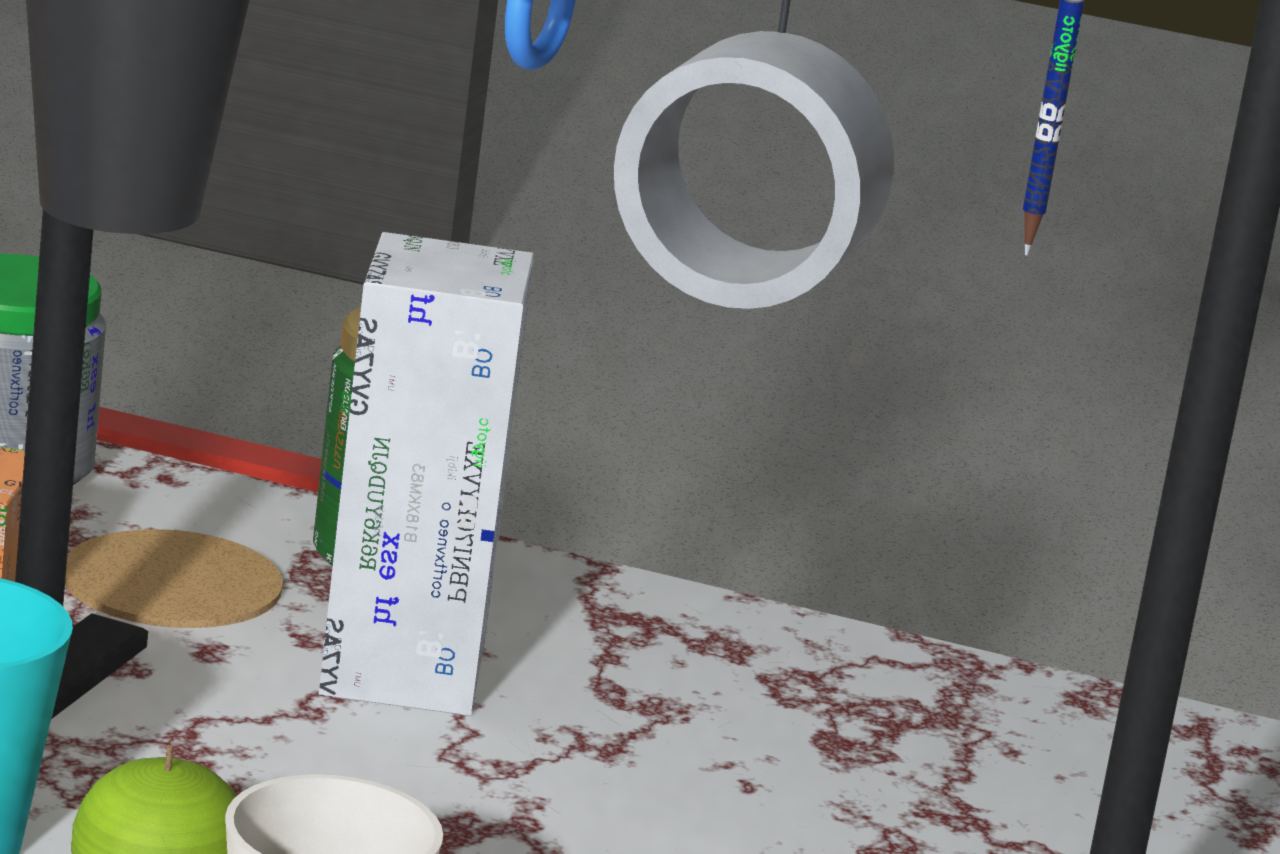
Input: What depth does the camera see the coaster at (172, 578) at, in metres?
Output: ~1.66 m
Input: Given the box at (424, 472) and the spot at pixel (309, 68), return the one farther from the camera.
Output: The spot at pixel (309, 68)
Input: Is the spot at pixel (1247, 128) in excess of 2 m from the lens?
Output: Nope
Input: Please identify which of the spot at pixel (870, 157) and the spot at pixel (75, 618) is nearest the camera.
Output: The spot at pixel (870, 157)
Input: Estimate the distance between the camera and the spot at pixel (574, 340). Answer in metres.
Output: ~3.97 m
Input: Which of the two, the spot at pixel (194, 546) or the spot at pixel (685, 269), is further from the camera?
Output: The spot at pixel (194, 546)
Input: How far is the box at (424, 472) away from the coaster at (172, 578), in metres?
Output: ~0.19 m
